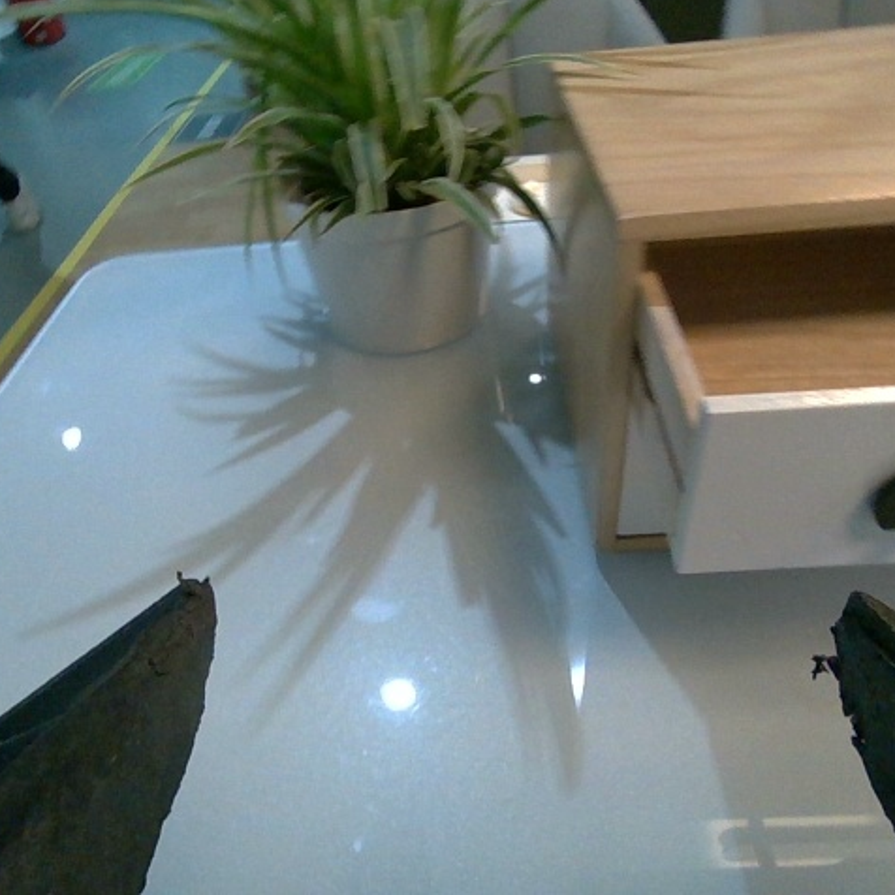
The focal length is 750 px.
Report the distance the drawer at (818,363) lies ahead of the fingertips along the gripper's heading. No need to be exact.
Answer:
Only counting the approach direction, the drawer at (818,363) is forward of the fingertip plane by 24 centimeters.
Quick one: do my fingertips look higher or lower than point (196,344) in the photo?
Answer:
In the photo, the fingertips appear lower than point (196,344).
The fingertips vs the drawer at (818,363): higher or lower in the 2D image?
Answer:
In the 2D image, the fingertips appear lower than the drawer at (818,363).
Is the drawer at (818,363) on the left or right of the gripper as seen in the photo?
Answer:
In the photo, the drawer at (818,363) is found to the right of the gripper.
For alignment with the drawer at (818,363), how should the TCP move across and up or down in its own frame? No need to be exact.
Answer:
To line the gripper up with the drawer at (818,363) in its own frame, it should move 16 centimeters to the right and 7 centimeters down.
